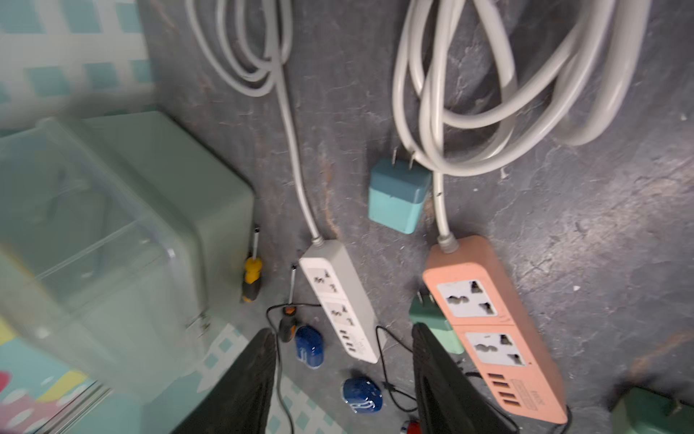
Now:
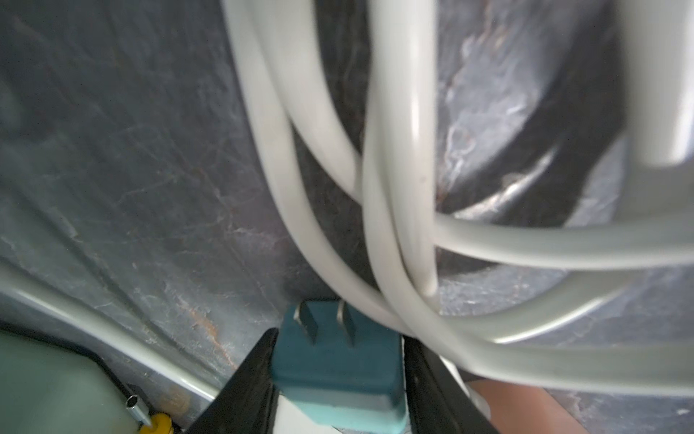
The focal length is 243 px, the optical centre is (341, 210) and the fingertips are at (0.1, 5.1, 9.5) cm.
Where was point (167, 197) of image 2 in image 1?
[347, 92]
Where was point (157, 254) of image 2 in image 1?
[327, 121]
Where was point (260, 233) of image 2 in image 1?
[376, 115]
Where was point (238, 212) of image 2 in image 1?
[372, 103]
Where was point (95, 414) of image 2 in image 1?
[238, 226]
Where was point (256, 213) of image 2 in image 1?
[379, 105]
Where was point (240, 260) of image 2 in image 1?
[362, 130]
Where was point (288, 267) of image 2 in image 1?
[382, 136]
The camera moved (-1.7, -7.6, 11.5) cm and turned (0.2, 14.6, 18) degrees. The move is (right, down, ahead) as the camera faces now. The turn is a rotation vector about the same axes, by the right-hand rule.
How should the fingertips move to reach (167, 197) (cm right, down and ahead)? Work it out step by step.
Match in image 1: (347, 92)
Lens distortion: small, but non-square pixels can throw off triangulation
Estimated depth ≈ 7.9 cm
Right of the camera = (x − centre x) × depth / focal length = (167 − 341) × 7.9 / 243 = -5.7 cm
Down from the camera = (y − centre y) × depth / focal length = (197 − 210) × 7.9 / 243 = -0.4 cm
From the fingertips = (right, down, depth) − fingertips = (-5.7, -0.4, 7.9) − (0.1, 5.1, 9.5) = (-5.8, -5.5, -1.6) cm
Between the fingers? no
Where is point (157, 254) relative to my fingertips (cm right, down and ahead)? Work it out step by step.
Match in image 1: (327, 121)
Lens distortion: small, but non-square pixels can throw off triangulation
Estimated depth ≈ 9.8 cm
Right of the camera = (x − centre x) × depth / focal length = (157 − 341) × 9.8 / 243 = -7.4 cm
Down from the camera = (y − centre y) × depth / focal length = (254 − 210) × 9.8 / 243 = 1.8 cm
From the fingertips = (right, down, depth) − fingertips = (-7.4, 1.8, 9.8) − (0.1, 5.1, 9.5) = (-7.5, -3.3, 0.3) cm
Between the fingers? no
